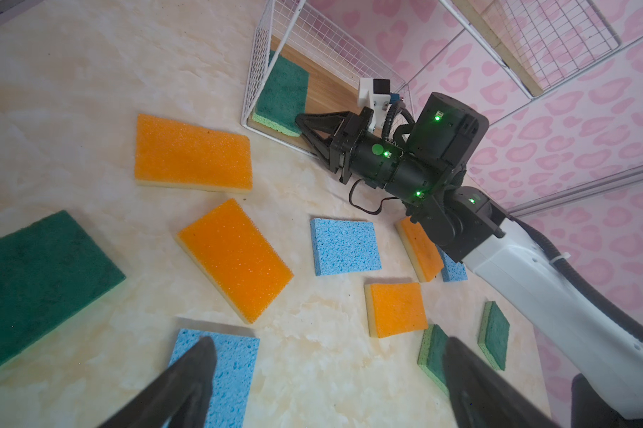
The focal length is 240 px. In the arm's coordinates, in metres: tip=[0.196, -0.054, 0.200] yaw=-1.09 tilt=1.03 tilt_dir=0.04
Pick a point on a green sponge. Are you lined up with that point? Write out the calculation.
Green sponge: at (54, 271)
Where the gripper would land if lowered vertically: (211, 339)
Error right in the picture ≈ -0.124 m
Error up in the picture ≈ 0.048 m
Picture right, in the arm's axes = (cos(yaw), sin(yaw)) = (cos(-1.09), sin(-1.09)) = (0.462, -0.887)
Picture up, in the arm's axes = (-sin(yaw), cos(yaw)) = (0.887, 0.462)
Move = error right × picture right + error up × picture up = -0.124 × (0.462, -0.887) + 0.048 × (0.887, 0.462) = (-0.015, 0.132) m
Target = tip + move = (0.196, -0.054) + (-0.015, 0.132) = (0.181, 0.078) m
Length of the move = √((-0.015)² + 0.132²) = 0.133 m
Lined up (within 0.02 m)? 0.133 ≥ 0.02, so no
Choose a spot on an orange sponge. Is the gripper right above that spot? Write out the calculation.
Orange sponge: at (223, 241)
Where the gripper would land if lowered vertically: (211, 339)
Error right in the picture ≈ -0.008 m (measured parallel to the ground, though from here the point appears right of the landing spot)
Error up in the picture ≈ 0.090 m
Picture right, in the arm's axes = (cos(yaw), sin(yaw)) = (cos(-1.09), sin(-1.09)) = (0.462, -0.887)
Picture up, in the arm's axes = (-sin(yaw), cos(yaw)) = (0.887, 0.462)
Move = error right × picture right + error up × picture up = -0.008 × (0.462, -0.887) + 0.090 × (0.887, 0.462) = (0.076, 0.049) m
Target = tip + move = (0.196, -0.054) + (0.076, 0.049) = (0.272, -0.005) m
Length of the move = √(0.076² + 0.049²) = 0.090 m
Lined up (within 0.02 m)? 0.090 ≥ 0.02, so no
